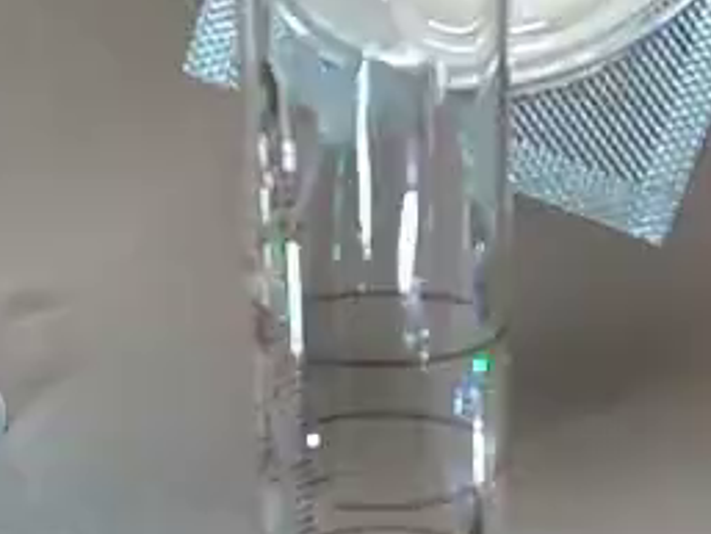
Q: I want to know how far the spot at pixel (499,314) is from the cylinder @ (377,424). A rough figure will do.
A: It comes to 294mm.
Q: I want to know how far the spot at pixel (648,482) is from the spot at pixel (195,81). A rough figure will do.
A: It comes to 234mm.
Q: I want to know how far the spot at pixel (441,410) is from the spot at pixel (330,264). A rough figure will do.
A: It comes to 21mm.
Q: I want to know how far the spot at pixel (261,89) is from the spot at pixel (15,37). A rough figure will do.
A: It comes to 342mm.
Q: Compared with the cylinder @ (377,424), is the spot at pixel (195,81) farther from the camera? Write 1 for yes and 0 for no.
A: 1
